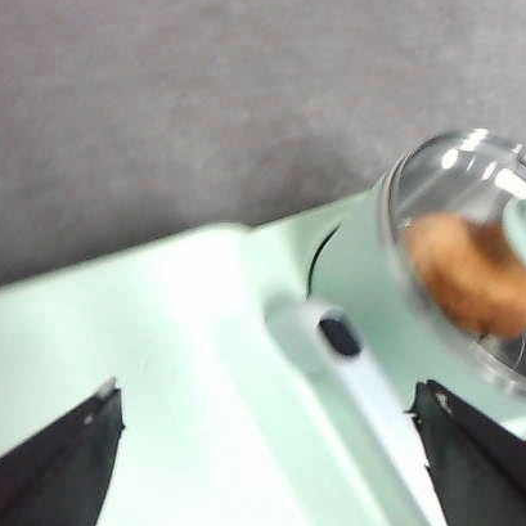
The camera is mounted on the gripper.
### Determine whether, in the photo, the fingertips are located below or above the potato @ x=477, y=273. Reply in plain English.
The fingertips appear below the potato @ x=477, y=273 in the photo.

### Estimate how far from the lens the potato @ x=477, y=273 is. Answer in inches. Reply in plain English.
Looks like 11.4 inches.

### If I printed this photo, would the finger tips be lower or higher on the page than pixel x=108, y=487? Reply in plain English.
The finger tips are higher in the photo.

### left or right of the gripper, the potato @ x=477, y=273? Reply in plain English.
Right.

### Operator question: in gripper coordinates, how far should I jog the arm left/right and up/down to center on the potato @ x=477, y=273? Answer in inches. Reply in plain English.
The gripper should go 4.0 inches to the right and 1.4 inches down.

